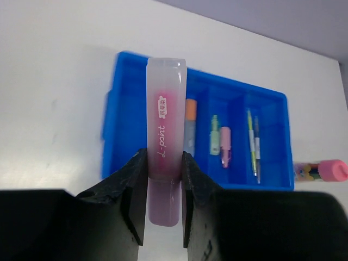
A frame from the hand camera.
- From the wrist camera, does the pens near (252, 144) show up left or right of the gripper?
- Right.
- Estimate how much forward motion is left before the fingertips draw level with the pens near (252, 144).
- ~199 mm.
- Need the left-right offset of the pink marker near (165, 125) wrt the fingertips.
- 1 mm to the right.
